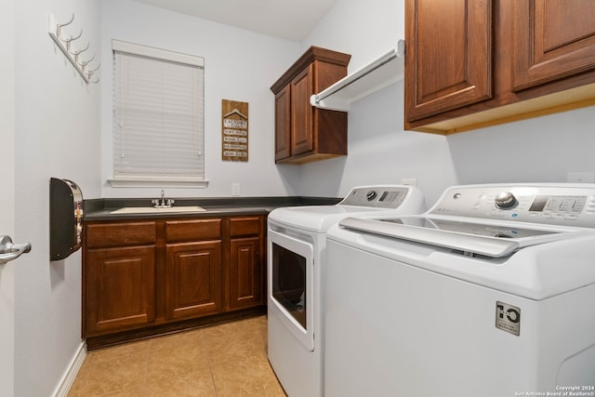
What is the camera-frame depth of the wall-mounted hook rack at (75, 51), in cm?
159.7
